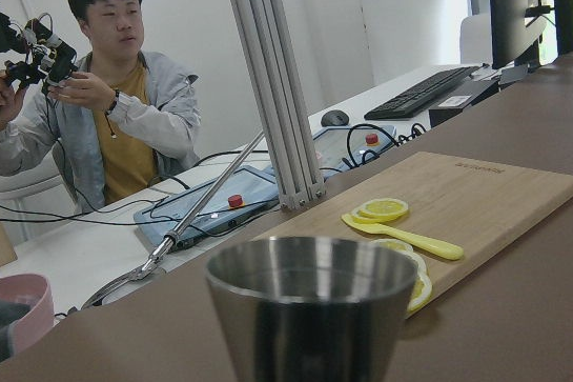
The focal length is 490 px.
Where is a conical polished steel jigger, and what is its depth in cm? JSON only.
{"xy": [311, 308], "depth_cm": 11.7}
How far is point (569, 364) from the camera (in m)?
0.35
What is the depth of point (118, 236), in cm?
105.9
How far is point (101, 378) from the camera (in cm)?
46.2
